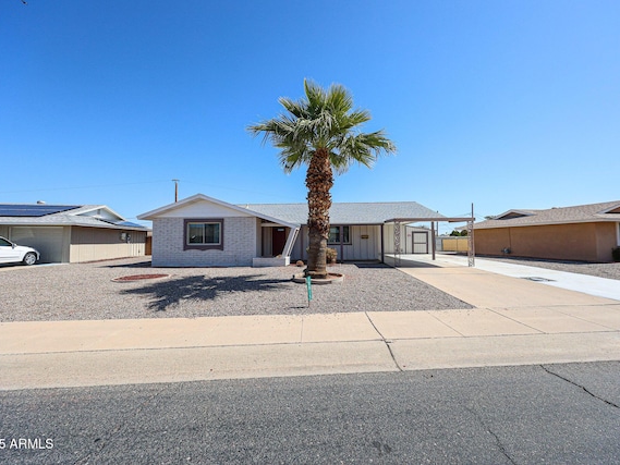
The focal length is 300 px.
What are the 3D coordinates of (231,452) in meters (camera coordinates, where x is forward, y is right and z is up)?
(2.55, -0.65, -1.84)

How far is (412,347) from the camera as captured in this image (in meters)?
4.71

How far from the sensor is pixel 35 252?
58.4ft

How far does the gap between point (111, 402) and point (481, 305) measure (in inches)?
301

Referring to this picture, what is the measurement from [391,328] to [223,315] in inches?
144

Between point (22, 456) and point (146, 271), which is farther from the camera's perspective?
point (146, 271)

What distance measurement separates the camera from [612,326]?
5.49 m

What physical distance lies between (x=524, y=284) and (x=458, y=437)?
385 inches

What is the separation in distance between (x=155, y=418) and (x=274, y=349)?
6.46ft

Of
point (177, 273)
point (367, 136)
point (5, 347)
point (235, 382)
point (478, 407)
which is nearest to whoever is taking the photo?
point (478, 407)

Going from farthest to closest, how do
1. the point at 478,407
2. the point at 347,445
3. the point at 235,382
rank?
the point at 235,382 → the point at 478,407 → the point at 347,445

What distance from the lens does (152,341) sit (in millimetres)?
5259

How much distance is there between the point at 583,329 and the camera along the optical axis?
17.6 ft

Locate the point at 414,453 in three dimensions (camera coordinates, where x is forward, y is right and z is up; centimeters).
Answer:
(244, 87, -183)

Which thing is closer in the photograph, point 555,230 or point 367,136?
point 367,136

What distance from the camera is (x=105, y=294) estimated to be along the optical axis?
358 inches

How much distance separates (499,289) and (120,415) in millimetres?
10309

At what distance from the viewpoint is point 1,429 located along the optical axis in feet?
9.82

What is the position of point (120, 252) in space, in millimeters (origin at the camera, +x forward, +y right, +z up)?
(24108, -14692, -1535)

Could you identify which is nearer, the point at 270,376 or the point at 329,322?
the point at 270,376

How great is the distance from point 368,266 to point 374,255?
16.4 feet

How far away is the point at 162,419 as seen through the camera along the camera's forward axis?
10.1 ft

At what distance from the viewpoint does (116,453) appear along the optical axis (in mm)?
2608
